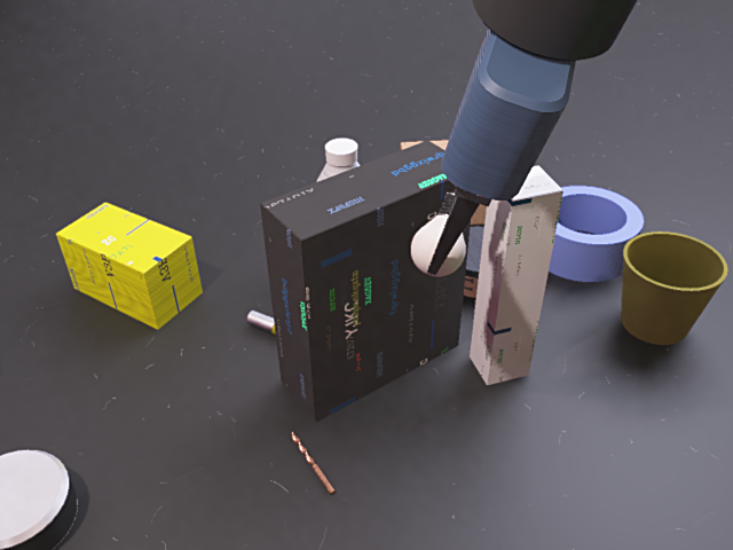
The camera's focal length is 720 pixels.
Input: i need the depth for pixel <38, 544>
(in cm) Round it. Format: JSON
Output: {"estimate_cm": 50}
Input: i need the depth for the box at pixel <359, 279>
(in cm) Round it. Format: JSON
Output: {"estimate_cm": 55}
Input: i need the depth for the can at pixel <14, 504>
(in cm) Round it. Format: JSON
Output: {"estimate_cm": 51}
Input: i need the depth for the cup at pixel <670, 266>
(in cm) Round it. Format: JSON
Output: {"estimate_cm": 70}
Input: i need the depth for pixel <336, 144>
(in cm) Round it. Format: JSON
Output: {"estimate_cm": 69}
Input: i need the depth for pixel <477, 249>
(in cm) Round it. Format: JSON
Output: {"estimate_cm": 74}
Input: is pixel <581, 426> further away than 100 cm from cam
Format: JSON
Output: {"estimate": false}
